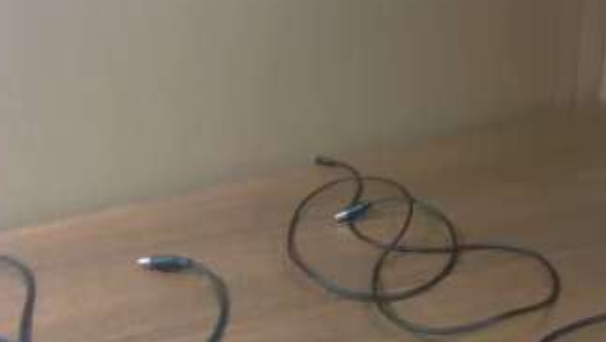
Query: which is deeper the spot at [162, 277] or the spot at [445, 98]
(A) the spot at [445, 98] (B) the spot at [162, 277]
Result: A
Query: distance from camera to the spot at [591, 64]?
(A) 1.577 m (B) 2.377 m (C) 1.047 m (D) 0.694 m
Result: D
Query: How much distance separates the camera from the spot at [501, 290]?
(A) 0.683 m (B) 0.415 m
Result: B
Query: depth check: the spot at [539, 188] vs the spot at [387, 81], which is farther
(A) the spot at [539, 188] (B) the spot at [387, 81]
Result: B
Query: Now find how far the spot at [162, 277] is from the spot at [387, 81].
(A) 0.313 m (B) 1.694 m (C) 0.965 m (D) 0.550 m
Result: A
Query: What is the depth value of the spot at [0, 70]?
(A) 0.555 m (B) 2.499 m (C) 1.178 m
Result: A
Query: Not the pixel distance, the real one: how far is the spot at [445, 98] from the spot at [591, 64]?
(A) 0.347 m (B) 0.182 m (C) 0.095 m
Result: B
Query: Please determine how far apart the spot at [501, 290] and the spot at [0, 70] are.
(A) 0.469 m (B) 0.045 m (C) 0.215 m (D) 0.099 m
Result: A
